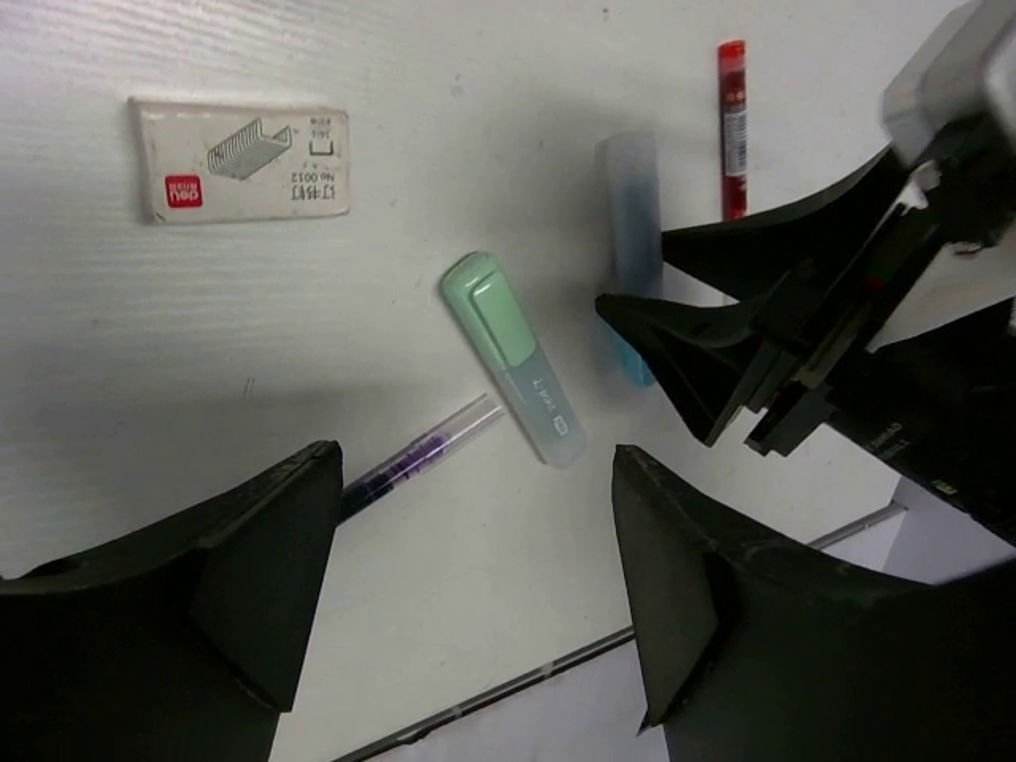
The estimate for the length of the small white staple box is 5 cm.
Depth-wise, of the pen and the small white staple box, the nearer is the small white staple box.
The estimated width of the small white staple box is 3 cm.
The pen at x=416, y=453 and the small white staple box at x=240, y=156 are 13 cm apart.
